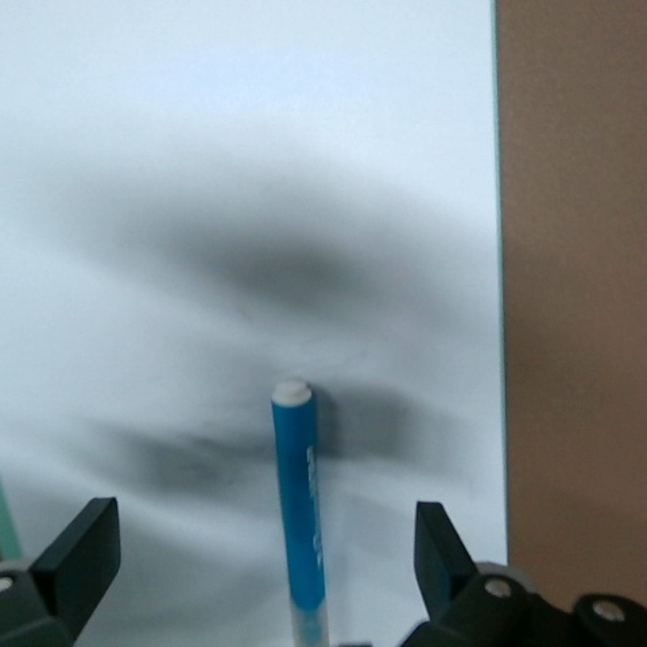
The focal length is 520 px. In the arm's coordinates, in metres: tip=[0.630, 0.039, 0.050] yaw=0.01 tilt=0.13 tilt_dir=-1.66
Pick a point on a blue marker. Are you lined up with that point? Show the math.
Blue marker: at (303, 520)
Spot straight below the gripper: (278, 457)
Offset right in the picture: about 0.009 m
Offset up in the picture: about -0.028 m
Picture right, in the arm's axes = (cos(yaw), sin(yaw)) = (cos(0.01), sin(0.01)) = (1.000, 0.010)
Picture up, in the arm's axes = (-sin(yaw), cos(yaw)) = (-0.010, 1.000)
Move = offset right * picture right + offset up * picture up = 0.009 * (1.000, 0.010) + (-0.028) * (-0.010, 1.000) = (0.009, -0.028) m
New position = tip + move = (0.630, 0.039) + (0.009, -0.028) = (0.639, 0.011) m
Length of the move = sqrt(0.009^2 + (-0.028)^2) = 0.029 m
Lined up (within 0.02 m)? 0.029 >= 0.02, so no
